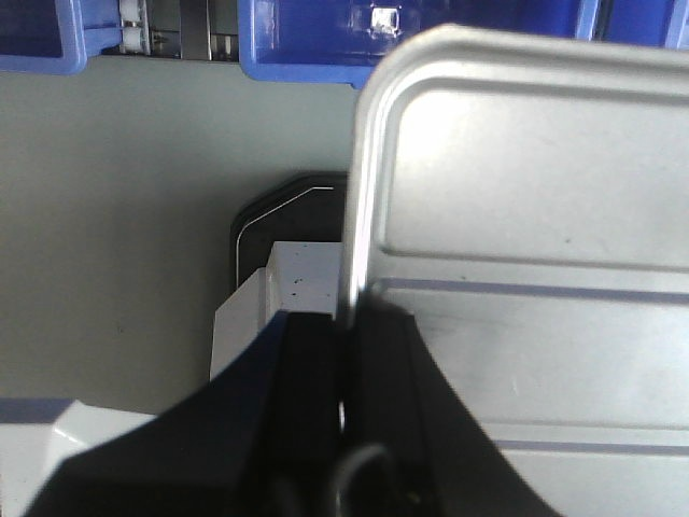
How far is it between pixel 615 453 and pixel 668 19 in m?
0.600

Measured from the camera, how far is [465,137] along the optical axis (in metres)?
0.119

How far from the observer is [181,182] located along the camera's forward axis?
3.108ft

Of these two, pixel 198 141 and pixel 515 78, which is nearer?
pixel 515 78

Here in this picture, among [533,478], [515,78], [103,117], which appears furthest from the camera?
[103,117]

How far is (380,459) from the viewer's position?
0.242 feet

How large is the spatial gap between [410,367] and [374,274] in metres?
0.034

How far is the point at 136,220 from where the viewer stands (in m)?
0.942

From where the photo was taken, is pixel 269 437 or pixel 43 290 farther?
pixel 43 290

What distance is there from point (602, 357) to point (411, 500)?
0.298 ft

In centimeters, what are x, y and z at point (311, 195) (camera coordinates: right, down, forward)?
(-3.1, -5.9, 79.9)

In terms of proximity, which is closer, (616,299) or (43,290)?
(616,299)

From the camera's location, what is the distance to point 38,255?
1.012 m

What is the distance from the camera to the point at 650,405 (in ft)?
0.490

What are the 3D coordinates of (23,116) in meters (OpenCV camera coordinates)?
(-0.590, -0.225, 1.027)

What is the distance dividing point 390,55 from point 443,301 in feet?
0.192

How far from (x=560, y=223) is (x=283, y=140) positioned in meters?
0.856

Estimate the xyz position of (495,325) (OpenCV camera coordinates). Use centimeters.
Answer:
(4.1, 2.3, 13.3)

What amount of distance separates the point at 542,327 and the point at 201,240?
91.1 centimetres

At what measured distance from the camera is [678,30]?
1.911ft

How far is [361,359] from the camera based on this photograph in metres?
0.098

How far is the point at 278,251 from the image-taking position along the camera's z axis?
2.704 feet

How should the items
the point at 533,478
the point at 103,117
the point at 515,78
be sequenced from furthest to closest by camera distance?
1. the point at 103,117
2. the point at 533,478
3. the point at 515,78
